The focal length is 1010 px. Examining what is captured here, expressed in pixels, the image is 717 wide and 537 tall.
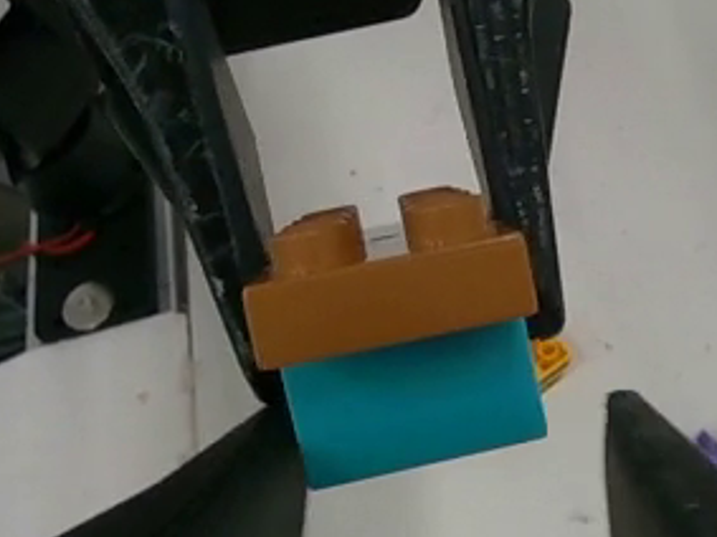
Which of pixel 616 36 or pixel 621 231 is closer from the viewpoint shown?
pixel 621 231

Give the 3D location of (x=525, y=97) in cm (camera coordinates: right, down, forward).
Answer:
(2.3, -2.3, 13.4)

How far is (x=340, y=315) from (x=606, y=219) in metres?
0.429

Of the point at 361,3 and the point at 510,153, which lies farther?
the point at 361,3

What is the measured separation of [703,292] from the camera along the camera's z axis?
0.486 m

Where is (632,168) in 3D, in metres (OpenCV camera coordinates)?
(0.149, -0.055, 0.535)

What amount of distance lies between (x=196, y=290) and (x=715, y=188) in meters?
0.291

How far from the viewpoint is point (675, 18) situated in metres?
0.578

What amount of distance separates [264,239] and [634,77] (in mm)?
467

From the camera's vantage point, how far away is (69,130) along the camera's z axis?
1.790ft

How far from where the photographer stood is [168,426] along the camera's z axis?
0.536 m

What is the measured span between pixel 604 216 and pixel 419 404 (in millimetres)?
422

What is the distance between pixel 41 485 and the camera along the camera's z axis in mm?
540

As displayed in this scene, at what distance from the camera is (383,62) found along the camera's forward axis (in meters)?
0.622

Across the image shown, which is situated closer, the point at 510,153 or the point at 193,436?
the point at 510,153

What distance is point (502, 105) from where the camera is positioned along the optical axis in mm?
134

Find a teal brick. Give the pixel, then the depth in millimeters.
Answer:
(409, 396), 124 millimeters

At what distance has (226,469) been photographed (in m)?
0.114
